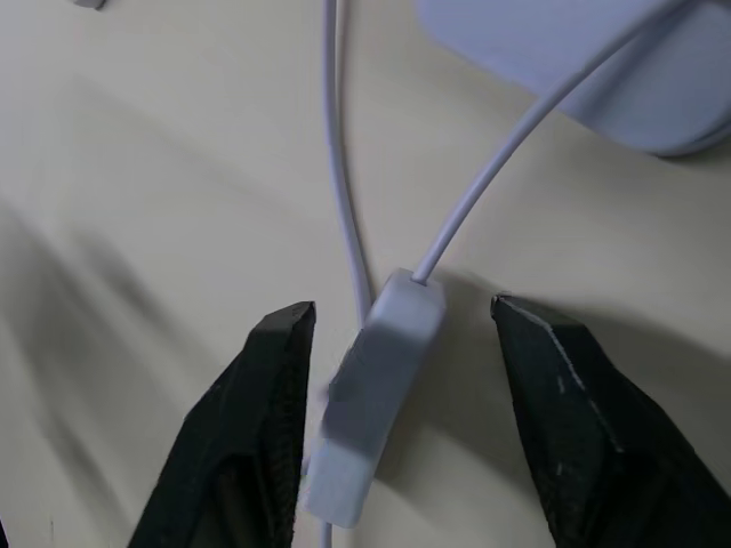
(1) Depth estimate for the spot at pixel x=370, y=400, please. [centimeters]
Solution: 9.5 centimeters.
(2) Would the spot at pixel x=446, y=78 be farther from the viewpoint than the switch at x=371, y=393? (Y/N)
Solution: Y.
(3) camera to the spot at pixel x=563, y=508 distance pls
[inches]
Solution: 2.8 inches.
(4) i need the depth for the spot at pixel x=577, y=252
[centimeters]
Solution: 9.5 centimeters.
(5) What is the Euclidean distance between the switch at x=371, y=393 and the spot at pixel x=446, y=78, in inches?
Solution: 3.2 inches.
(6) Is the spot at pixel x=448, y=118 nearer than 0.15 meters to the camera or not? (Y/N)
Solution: Y.
